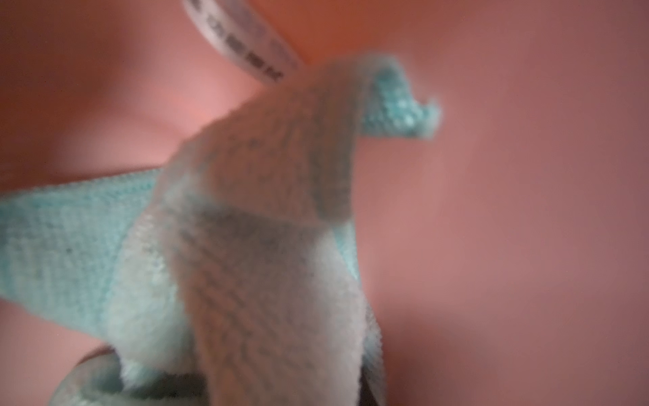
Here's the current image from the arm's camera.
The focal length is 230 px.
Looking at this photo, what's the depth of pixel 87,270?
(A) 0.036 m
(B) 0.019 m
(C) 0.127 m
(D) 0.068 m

D

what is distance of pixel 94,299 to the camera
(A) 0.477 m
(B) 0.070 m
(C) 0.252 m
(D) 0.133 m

B

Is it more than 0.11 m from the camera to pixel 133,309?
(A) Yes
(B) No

B

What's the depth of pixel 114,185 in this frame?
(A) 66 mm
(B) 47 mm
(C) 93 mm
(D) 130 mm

A

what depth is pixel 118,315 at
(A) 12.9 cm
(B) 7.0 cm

B

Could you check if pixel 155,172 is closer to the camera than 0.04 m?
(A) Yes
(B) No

B

